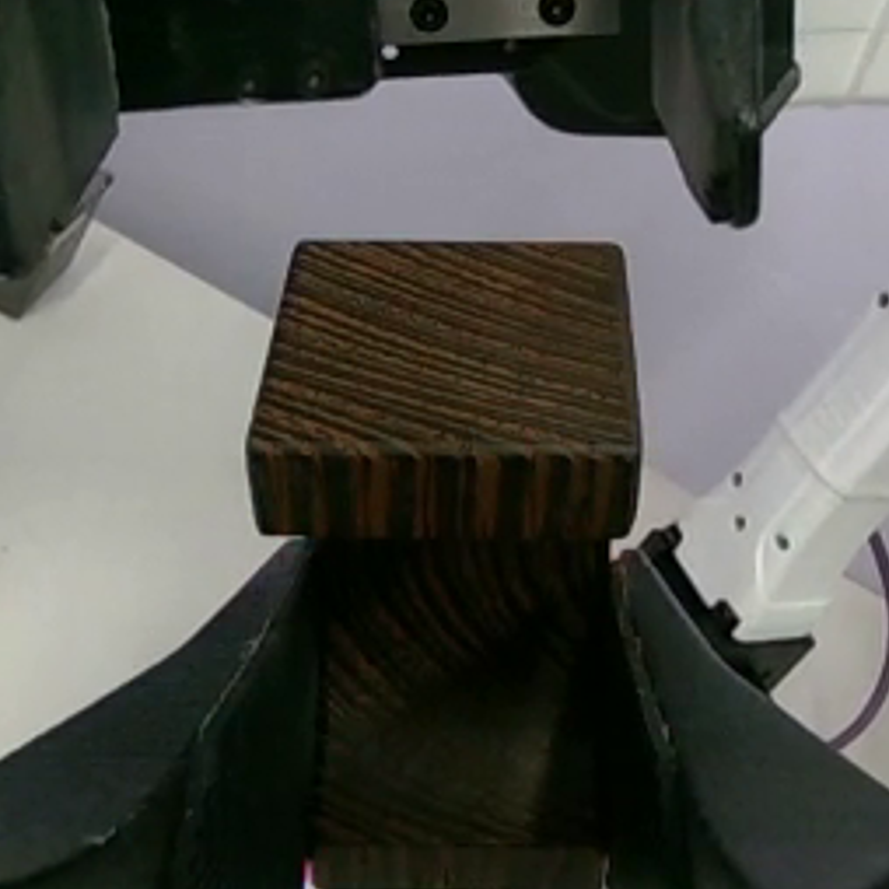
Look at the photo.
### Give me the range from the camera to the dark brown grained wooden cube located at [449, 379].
Measured from the camera, the dark brown grained wooden cube located at [449, 379] is 10.9 cm away.

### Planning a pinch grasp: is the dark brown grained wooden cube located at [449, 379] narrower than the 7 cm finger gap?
Yes.

